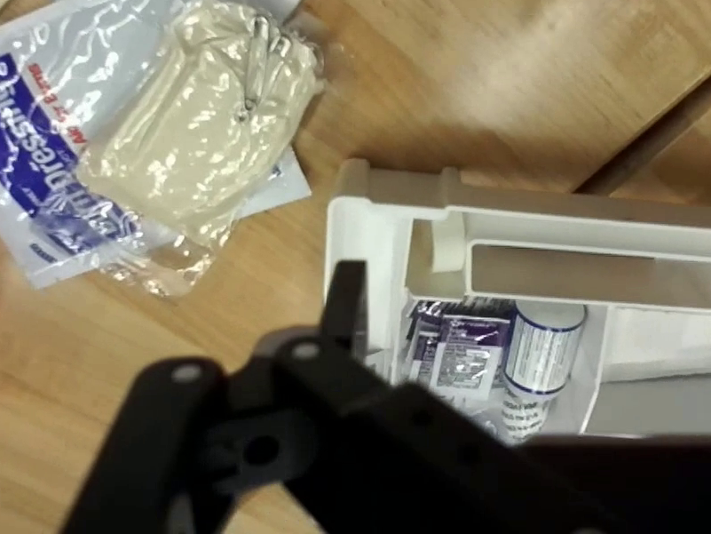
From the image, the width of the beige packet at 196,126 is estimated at 2.2 inches.
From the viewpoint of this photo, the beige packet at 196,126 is 9.7 inches away.
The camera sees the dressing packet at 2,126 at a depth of 10.1 inches.
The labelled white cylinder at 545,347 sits 11.5 inches from the camera.
